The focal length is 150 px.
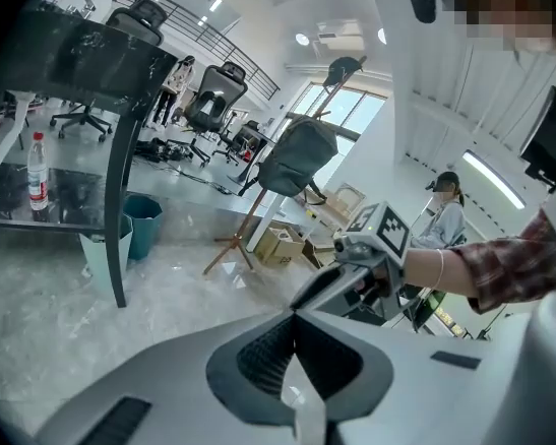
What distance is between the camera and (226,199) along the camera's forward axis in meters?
1.330

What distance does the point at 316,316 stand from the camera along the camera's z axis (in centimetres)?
9.0

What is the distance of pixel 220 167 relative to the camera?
236.7 centimetres

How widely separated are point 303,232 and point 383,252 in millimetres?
1996

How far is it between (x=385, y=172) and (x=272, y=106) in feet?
17.669

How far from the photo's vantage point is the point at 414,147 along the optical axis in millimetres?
2390

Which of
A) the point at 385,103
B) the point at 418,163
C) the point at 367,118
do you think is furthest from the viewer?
the point at 367,118

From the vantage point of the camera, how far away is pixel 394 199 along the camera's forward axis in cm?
299.9

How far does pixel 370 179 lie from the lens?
3367mm

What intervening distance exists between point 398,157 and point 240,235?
3.886 m

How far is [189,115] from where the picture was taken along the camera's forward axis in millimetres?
1414

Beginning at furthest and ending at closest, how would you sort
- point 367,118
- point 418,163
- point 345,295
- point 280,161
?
point 367,118 > point 418,163 > point 280,161 > point 345,295

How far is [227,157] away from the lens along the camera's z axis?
347.2 centimetres

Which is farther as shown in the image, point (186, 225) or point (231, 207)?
point (231, 207)

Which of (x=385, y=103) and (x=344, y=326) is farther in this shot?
(x=385, y=103)

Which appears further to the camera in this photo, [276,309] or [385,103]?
[385,103]

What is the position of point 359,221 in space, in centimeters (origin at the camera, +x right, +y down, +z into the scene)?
(11.9, -0.2, 20.7)

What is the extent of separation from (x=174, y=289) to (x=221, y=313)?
0.283 metres

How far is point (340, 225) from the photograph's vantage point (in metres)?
0.913

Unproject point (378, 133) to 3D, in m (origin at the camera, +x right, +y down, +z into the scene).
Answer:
(2.574, -2.399, 3.253)

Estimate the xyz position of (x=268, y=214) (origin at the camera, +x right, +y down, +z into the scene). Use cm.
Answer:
(-7.8, -6.5, 129.9)

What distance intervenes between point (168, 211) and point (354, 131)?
5.008 metres

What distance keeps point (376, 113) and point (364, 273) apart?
551.3cm
